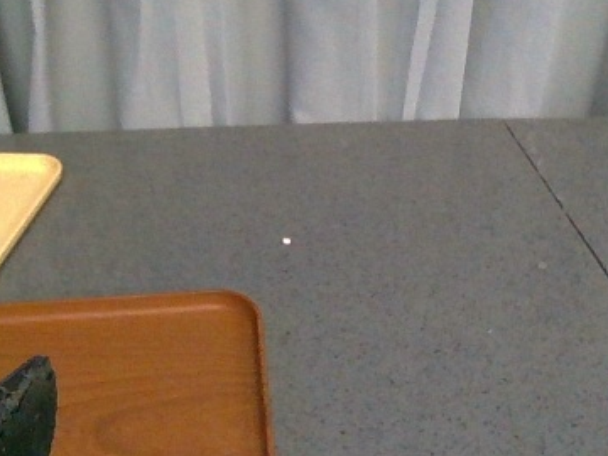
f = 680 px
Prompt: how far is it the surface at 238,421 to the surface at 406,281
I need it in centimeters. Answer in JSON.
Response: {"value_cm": 17.6}

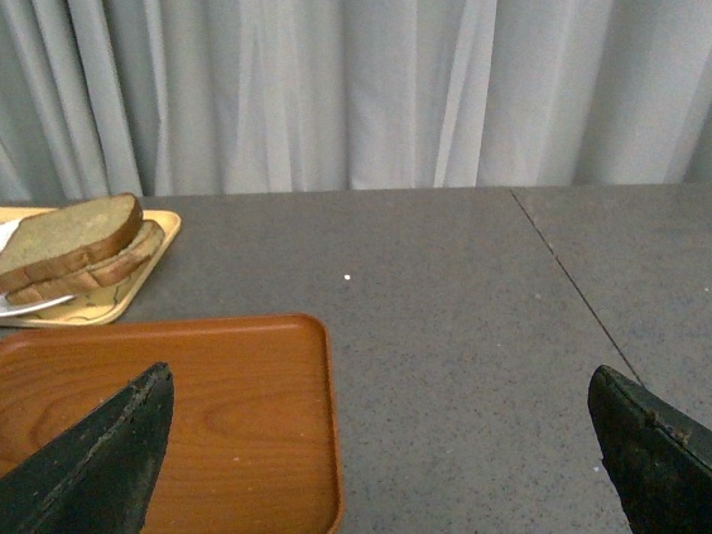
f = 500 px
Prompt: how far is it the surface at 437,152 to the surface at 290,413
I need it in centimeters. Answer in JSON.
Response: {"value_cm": 43.5}

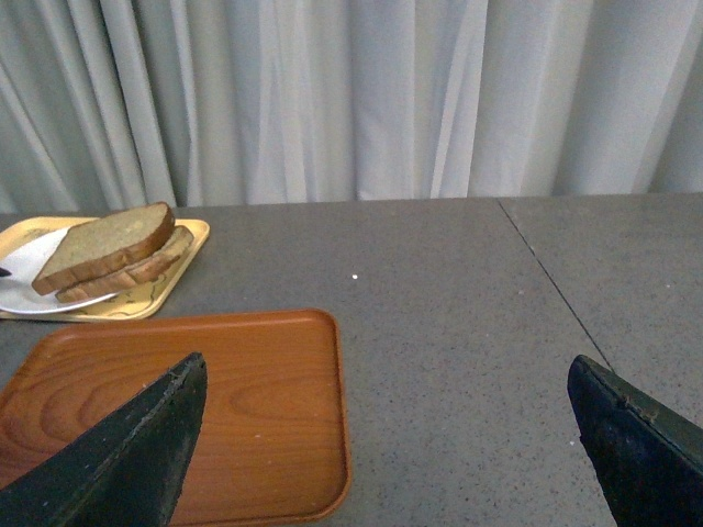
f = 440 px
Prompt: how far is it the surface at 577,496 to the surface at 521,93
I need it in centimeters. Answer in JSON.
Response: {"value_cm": 51.8}

